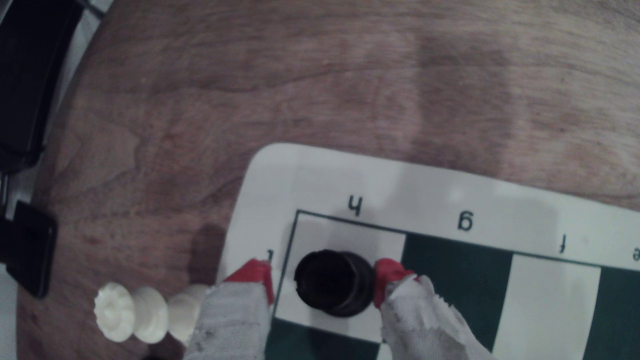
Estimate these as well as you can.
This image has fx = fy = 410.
Query: depth of the spot at pixel x=326, y=109
A. 6 in B. 12 in C. 1 in D. 3 in
Result: A
Query: How far off is the rook at x=335, y=281 from whoever took this picture?
A. 4 in B. 8 in C. 17 in D. 35 in
Result: A
Query: Work out how far the spot at pixel x=161, y=49 is from the camera's viewpoint.
A. 7 in B. 5 in
Result: A
